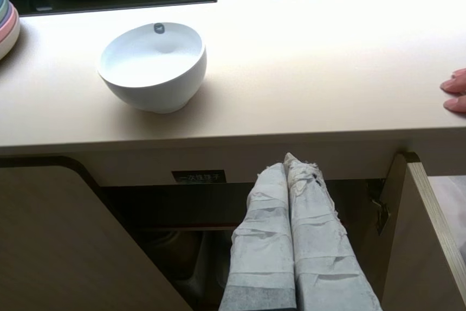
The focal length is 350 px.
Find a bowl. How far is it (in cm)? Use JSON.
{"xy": [151, 64], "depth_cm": 41.2}
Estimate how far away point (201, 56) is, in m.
0.35
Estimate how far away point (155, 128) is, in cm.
38.7
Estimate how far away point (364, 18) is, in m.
0.47
